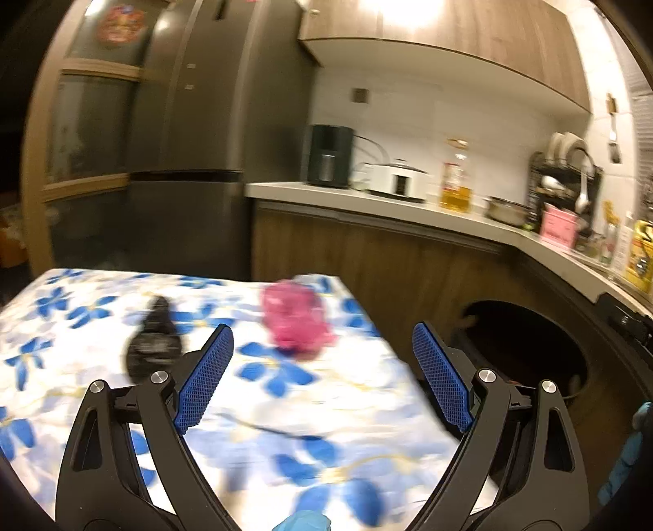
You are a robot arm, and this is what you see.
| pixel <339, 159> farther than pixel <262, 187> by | 22 centimeters |
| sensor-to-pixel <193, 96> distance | 68 centimeters |
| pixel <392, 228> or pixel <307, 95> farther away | pixel <307, 95> |
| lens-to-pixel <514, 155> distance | 99 centimeters |
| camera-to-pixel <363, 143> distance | 121 centimeters |
